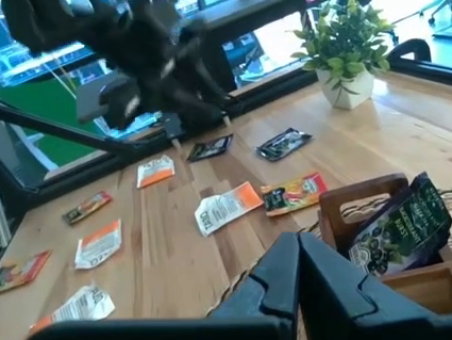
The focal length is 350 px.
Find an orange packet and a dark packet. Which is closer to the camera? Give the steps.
Orange packet: at (223, 207), depth ≈ 43.5 cm
Dark packet: at (212, 148), depth ≈ 60.4 cm
Depths: 43.5 < 60.4
Closer: orange packet
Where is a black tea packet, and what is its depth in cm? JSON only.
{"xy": [403, 235], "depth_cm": 23.1}
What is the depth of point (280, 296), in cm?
6.5
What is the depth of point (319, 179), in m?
0.422
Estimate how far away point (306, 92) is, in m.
0.699
